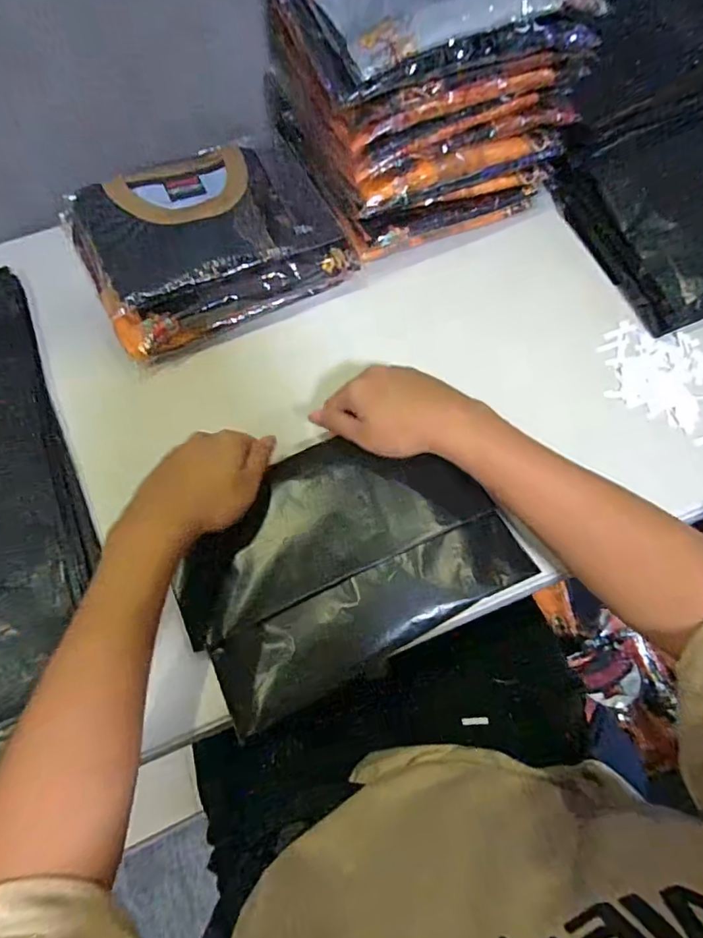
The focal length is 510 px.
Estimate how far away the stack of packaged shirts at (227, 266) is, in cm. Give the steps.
Endpoints: (100, 301), (326, 202)
Actual size ≈ 26.8 cm
Apparent size = √((326 − 100)² + (301 − 202)²) = 247 px
Depth = focal length × actual size ÷ apparent size = 510 × 26.8 ÷ 247 = 55.3 cm
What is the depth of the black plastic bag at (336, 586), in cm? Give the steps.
Endpoints: (192, 648), (475, 482)
Actual size ≈ 28.4 cm
Apparent size = √((475 − 192)² + (648 − 482)²) = 328 px
Depth = focal length × actual size ÷ apparent size = 510 × 28.4 ÷ 328 = 44.2 cm
